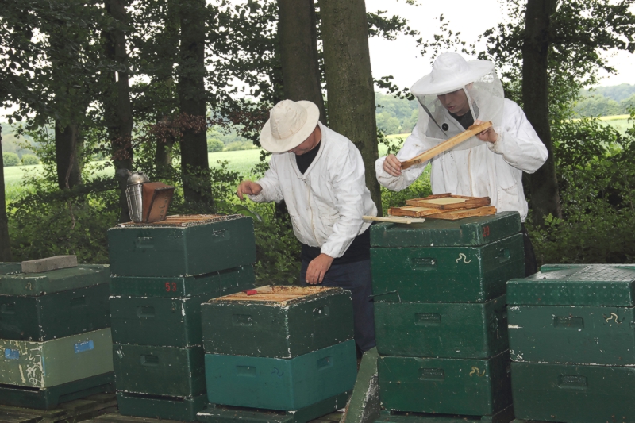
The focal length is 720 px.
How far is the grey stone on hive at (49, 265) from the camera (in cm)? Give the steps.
Edges: (21, 268), (76, 259)
Actual size ≈ 35.8 cm
Size in pixels = √((76 − 21)² + (268 − 259)²) = 56 px
Depth = focal length × actual size ÷ size in pixels = 720 × 35.8 ÷ 56 = 460.3 cm
